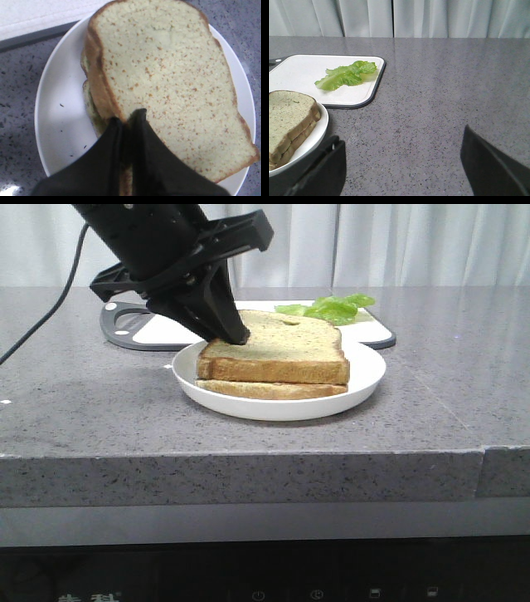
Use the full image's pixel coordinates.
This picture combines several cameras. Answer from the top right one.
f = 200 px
Based on this wrist cam shot, is the lettuce located at [347, 75] left of where the TCP is now?
Yes.

The plate located at [314, 139], left of the hand or right of it?
Left.

How far does the TCP still need to travel forward to reach the level of the plate located at [314, 139], in millimetres?
194 millimetres.

How far in front of the end effector tip, along its axis, is the lettuce located at [347, 75], in millimetres?
377 millimetres.

